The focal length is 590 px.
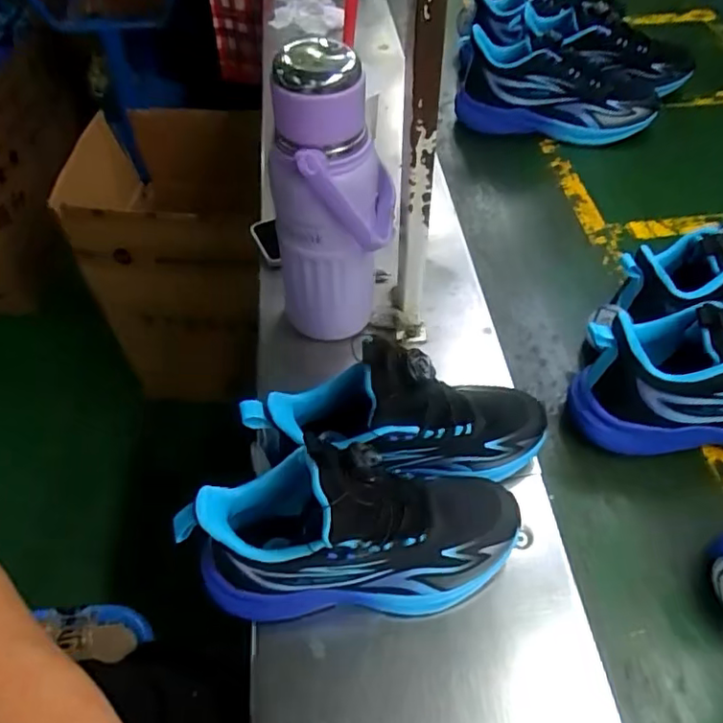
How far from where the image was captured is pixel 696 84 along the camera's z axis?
1063 millimetres

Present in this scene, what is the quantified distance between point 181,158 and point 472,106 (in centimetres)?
75.5

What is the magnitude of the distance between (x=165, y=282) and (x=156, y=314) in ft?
0.305

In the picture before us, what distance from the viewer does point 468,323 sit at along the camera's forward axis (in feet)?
2.035

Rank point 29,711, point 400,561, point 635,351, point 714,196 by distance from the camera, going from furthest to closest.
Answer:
point 714,196, point 635,351, point 400,561, point 29,711

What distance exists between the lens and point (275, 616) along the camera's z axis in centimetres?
41.5

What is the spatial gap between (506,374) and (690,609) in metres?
0.245

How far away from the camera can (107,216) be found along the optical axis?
3.484ft

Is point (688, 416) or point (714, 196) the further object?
point (714, 196)

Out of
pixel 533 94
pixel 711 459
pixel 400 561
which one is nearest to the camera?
pixel 400 561

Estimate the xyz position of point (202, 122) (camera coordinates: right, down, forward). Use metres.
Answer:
(-0.344, -0.518, 1.288)

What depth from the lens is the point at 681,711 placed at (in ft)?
1.340

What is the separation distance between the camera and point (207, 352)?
4.192 feet

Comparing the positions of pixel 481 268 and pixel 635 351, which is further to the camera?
pixel 481 268

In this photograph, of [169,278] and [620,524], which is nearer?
[620,524]

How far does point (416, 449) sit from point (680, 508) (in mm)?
253

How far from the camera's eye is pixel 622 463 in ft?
1.768

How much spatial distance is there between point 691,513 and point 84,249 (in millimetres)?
1066

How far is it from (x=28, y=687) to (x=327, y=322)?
38.3 cm

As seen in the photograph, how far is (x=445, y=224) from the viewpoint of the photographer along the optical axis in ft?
2.359

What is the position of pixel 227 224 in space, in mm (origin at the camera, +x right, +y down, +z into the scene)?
(-232, -236, 1030)

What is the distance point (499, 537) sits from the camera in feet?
1.369

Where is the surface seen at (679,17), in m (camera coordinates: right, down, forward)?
(0.626, -0.677, 1.172)
